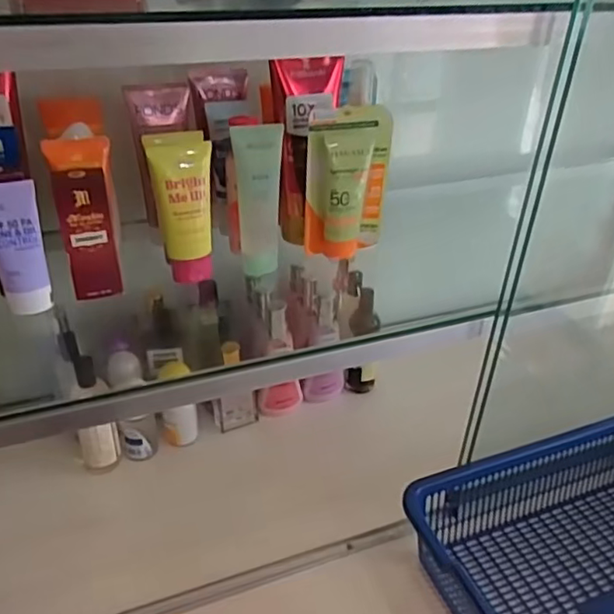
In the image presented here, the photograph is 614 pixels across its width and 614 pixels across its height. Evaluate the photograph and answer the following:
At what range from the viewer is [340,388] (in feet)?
2.566

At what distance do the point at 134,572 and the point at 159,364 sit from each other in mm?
244

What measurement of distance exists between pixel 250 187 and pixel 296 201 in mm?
82

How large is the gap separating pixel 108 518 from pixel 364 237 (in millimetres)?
428

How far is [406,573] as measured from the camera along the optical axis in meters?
0.572

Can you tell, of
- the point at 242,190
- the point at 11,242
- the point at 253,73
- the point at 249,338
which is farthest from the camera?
the point at 249,338

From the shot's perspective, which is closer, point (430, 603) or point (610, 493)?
point (430, 603)

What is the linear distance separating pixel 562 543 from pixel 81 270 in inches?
20.94

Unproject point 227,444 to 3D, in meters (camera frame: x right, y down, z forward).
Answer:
(-0.103, 0.177, 0.773)

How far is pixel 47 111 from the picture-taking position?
54.9cm

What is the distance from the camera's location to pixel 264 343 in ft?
2.377

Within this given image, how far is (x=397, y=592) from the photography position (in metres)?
0.561

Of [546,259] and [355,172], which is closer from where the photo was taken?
[355,172]

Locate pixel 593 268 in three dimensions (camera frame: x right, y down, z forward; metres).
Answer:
(0.491, -0.066, 1.027)

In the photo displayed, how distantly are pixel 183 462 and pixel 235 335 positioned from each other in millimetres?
169

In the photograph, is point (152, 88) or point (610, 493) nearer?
point (152, 88)

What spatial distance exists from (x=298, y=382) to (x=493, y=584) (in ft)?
1.035

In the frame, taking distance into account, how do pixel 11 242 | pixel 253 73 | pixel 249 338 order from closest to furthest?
pixel 11 242, pixel 253 73, pixel 249 338

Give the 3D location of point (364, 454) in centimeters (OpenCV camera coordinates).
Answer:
(7.8, 20.1, 81.9)

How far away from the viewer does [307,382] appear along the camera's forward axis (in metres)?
0.758

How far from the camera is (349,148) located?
20.79 inches

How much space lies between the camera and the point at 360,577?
0.577 metres
